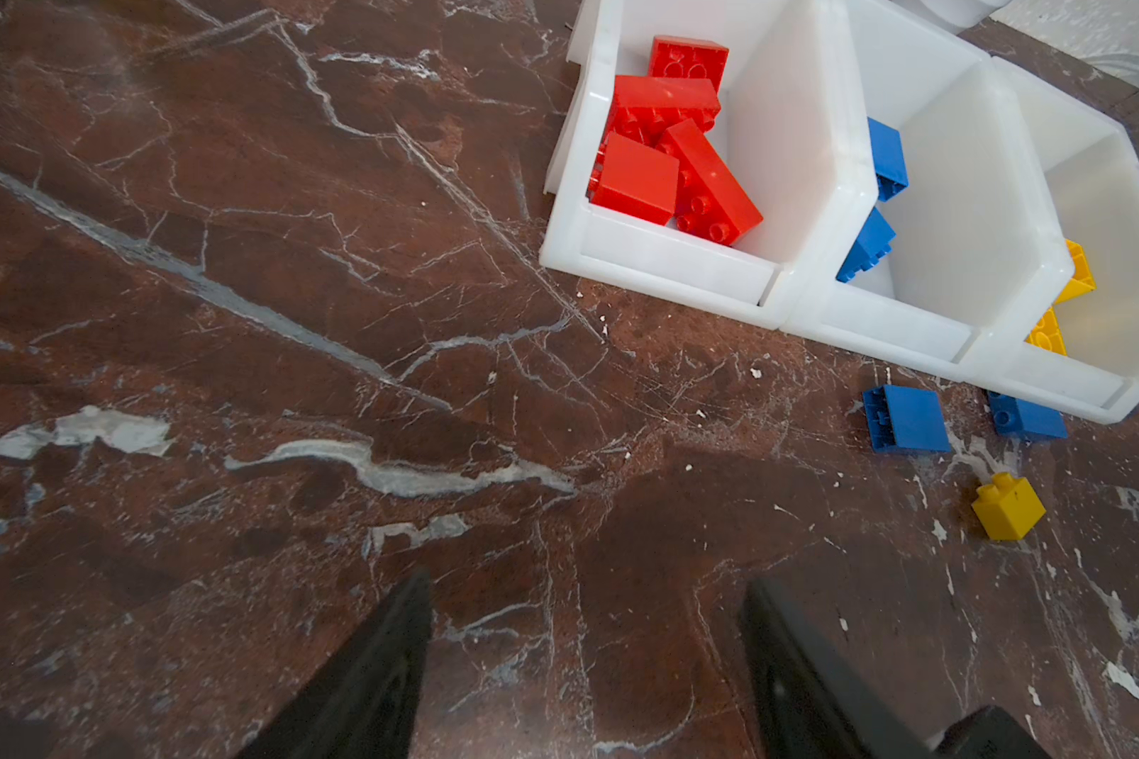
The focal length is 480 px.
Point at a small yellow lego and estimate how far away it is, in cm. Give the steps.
Pixel: (1007, 507)
Edges: (980, 523), (1034, 490)
Apparent span = sqrt((1034 - 980)^2 + (523 - 490)^2) = 63 px
Physical span ≈ 3.5 cm
Distance = focal length * physical span / apparent span = 480 * 3.5 / 63 = 26.7 cm
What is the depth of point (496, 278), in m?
0.22
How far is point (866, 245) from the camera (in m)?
0.27
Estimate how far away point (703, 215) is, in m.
0.25
